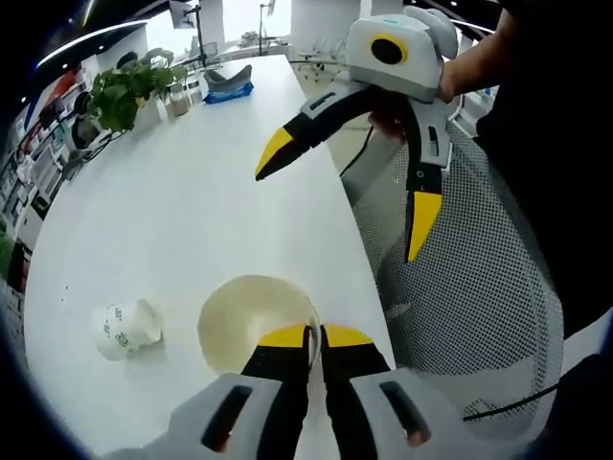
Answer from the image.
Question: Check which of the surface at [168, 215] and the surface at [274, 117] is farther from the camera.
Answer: the surface at [274, 117]

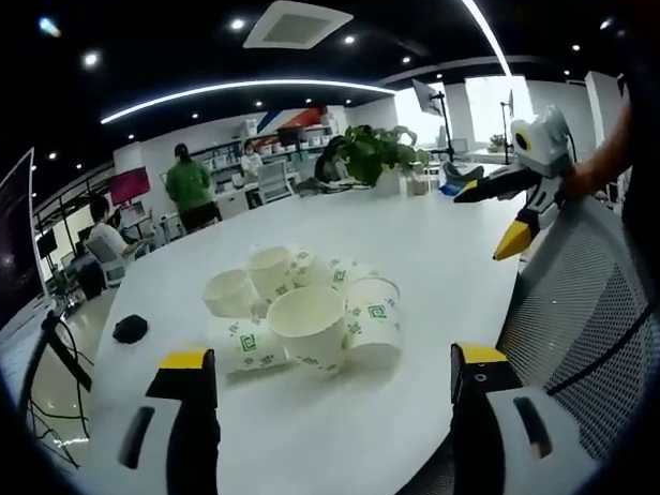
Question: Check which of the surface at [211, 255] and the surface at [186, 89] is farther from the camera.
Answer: the surface at [186, 89]

